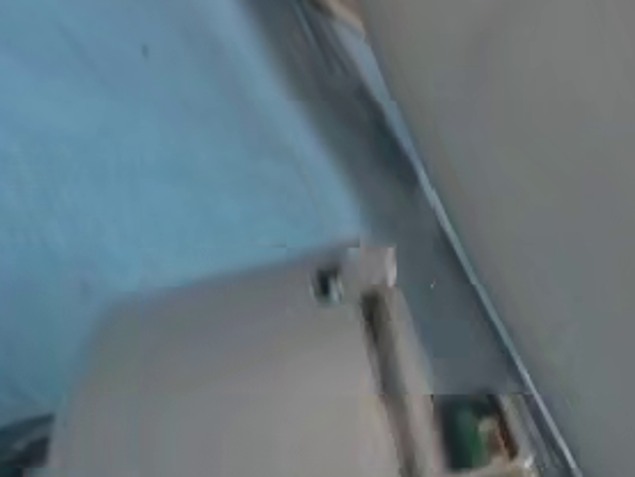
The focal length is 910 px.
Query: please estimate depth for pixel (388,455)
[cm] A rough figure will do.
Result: Roughly 7 cm
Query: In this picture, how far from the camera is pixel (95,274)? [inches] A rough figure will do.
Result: Roughly 6 in
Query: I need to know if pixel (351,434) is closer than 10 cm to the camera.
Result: Yes
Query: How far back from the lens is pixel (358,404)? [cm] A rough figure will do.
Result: Roughly 7 cm
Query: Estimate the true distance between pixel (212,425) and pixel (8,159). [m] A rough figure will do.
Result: Roughly 0.10 m
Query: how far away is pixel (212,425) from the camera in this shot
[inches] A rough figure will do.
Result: Roughly 3 in
